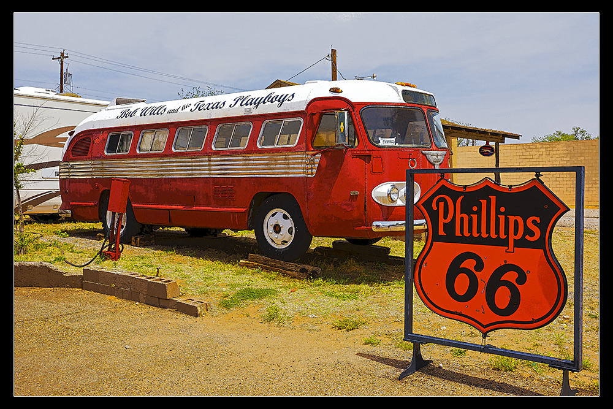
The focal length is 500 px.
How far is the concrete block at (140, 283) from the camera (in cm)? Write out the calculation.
Endpoints: (131, 284), (147, 284)
Real span ≈ 22.4 cm
Apparent span = 147 − 131 = 16 px
Depth = focal length × real span ÷ apparent span = 500 × 22.4 ÷ 16 = 700.0 cm
